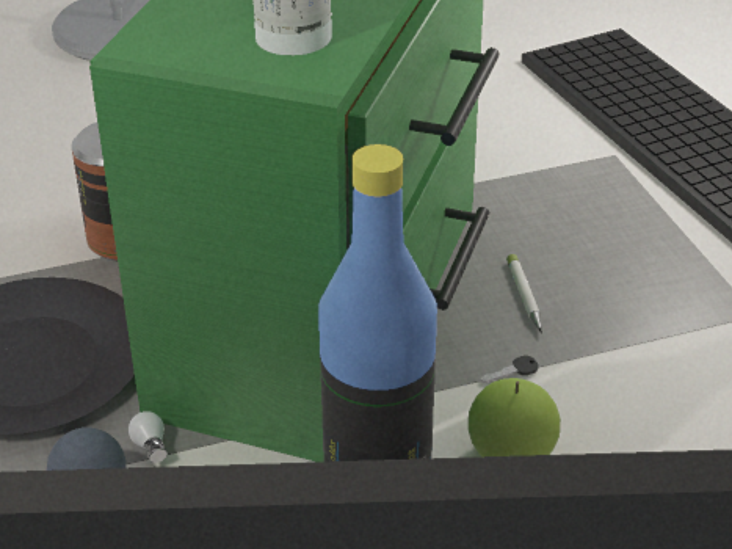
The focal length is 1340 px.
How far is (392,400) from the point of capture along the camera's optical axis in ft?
2.830

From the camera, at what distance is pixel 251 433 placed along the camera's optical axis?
101.6 cm

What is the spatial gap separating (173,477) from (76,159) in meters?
0.713

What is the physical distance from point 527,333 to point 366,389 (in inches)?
11.88

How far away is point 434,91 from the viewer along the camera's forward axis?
100.0 cm

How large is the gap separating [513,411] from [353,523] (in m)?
0.502

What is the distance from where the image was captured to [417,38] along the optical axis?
3.016ft

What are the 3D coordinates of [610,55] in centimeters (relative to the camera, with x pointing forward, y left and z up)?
(145.8, -26.5, 23.7)

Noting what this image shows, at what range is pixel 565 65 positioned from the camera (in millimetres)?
1442

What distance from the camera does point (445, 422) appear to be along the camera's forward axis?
1044 millimetres

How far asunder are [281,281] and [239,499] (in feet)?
1.459

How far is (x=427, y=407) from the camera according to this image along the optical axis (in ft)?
2.919

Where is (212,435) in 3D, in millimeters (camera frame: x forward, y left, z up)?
(1032, 118, -123)

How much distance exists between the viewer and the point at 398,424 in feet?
2.879
